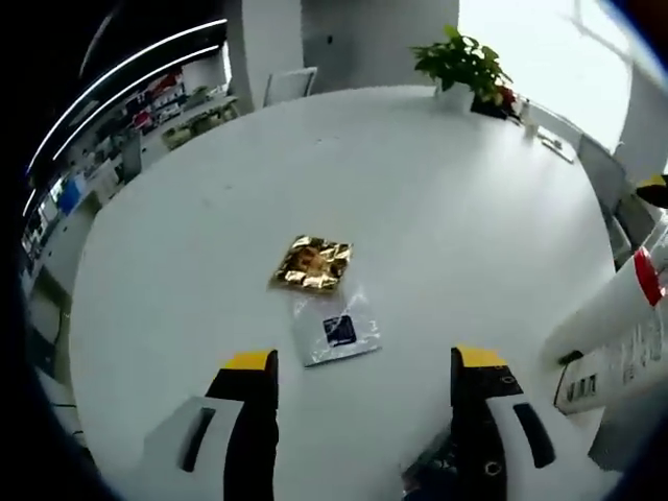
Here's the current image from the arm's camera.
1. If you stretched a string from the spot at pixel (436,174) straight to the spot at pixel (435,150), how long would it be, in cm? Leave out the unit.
10.3
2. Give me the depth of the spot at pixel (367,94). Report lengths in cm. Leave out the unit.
77.1
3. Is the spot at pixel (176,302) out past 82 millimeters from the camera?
yes
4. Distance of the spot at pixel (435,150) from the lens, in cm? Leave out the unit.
36.7
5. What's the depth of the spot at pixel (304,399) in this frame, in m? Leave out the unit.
0.128
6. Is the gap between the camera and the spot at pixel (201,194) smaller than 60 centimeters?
yes
